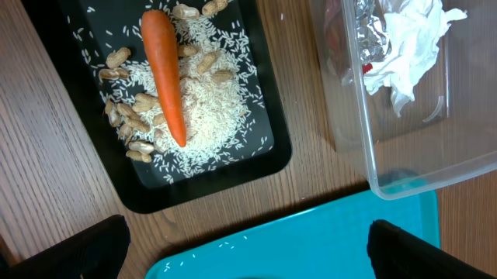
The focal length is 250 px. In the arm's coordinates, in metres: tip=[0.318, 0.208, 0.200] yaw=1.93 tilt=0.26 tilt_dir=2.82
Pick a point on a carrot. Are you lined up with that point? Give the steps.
Carrot: pixel (158, 29)
Going straight down, the gripper lands at: (219, 125)
Offset right in the picture ≈ -0.055 m
Offset up in the picture ≈ 0.094 m
Picture right, in the arm's axes = (cos(yaw), sin(yaw)) = (cos(1.93), sin(1.93)) = (-0.352, 0.936)
Picture up, in the arm's axes = (-sin(yaw), cos(yaw)) = (-0.936, -0.352)
Move = offset right * picture right + offset up * picture up = -0.055 * (-0.352, 0.936) + 0.094 * (-0.936, -0.352) = (-0.069, -0.085) m
Target = tip + move = (0.318, 0.208) + (-0.069, -0.085) = (0.249, 0.123) m
Distance to move = sqrt((-0.069)^2 + (-0.085)^2) = 0.109 m
Lined up (within 0.02 m)? 0.109 >= 0.02, so no
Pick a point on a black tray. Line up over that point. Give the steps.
Black tray: pixel (147, 194)
Going straight down, the gripper lands at: (219, 125)
Offset right in the picture ≈ -0.084 m
Offset up in the picture ≈ -0.082 m
Picture right, in the arm's axes = (cos(yaw), sin(yaw)) = (cos(1.93), sin(1.93)) = (-0.352, 0.936)
Picture up, in the arm's axes = (-sin(yaw), cos(yaw)) = (-0.936, -0.352)
Move = offset right * picture right + offset up * picture up = -0.084 * (-0.352, 0.936) + (-0.082) * (-0.936, -0.352) = (0.106, -0.050) m
Target = tip + move = (0.318, 0.208) + (0.106, -0.050) = (0.424, 0.158) m
Distance to move = sqrt(0.106^2 + (-0.050)^2) = 0.117 m
Lined up to begin with (within 0.02 m)? 0.117 >= 0.02, so no
